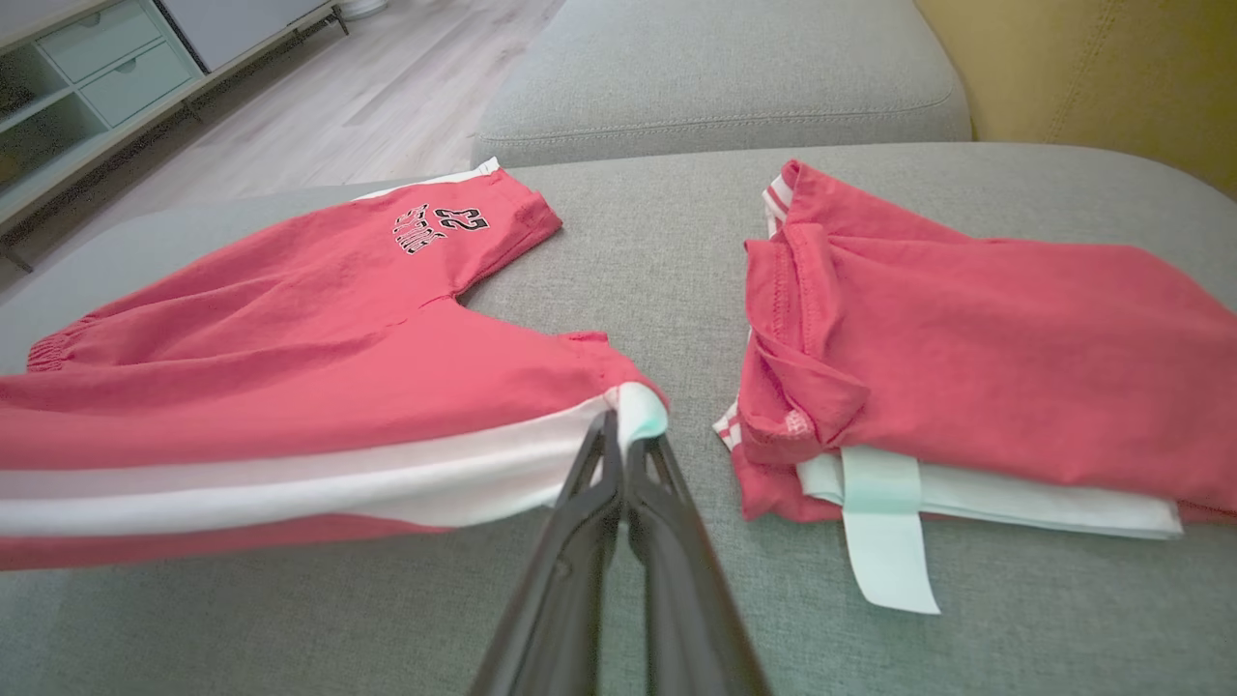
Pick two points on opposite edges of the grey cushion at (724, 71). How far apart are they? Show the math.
Actual size ≈ 49.3 cm
Endpoints: (503, 85), (946, 59)
Size in pixels = √((946 - 503)² + (85 - 59)²) = 444 px
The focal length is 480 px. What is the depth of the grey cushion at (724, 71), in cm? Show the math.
Depth = focal length · actual size / size in pixels = 480 · 49.3 / 444 = 53.3 cm
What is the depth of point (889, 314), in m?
0.181
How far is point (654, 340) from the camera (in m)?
0.237
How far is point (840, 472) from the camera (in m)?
0.168
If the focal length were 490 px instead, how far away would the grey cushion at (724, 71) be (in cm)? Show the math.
Depth = focal length · actual size / size in pixels = 490 · 49.3 / 444 = 54.4 cm
